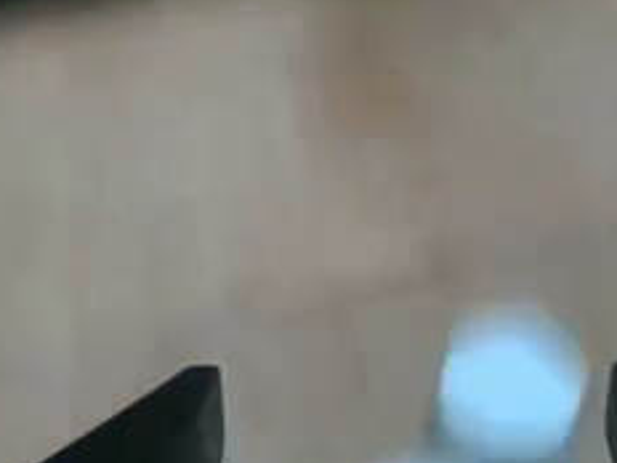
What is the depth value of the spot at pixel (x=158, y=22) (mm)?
about 391 millimeters

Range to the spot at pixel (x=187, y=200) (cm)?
about 33.0 centimeters

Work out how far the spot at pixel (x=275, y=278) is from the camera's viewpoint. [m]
about 0.305 meters

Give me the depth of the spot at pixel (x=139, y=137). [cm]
about 35.2 centimeters

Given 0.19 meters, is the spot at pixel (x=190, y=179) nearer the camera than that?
no

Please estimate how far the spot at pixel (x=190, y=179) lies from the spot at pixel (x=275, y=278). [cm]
about 5.9 centimeters

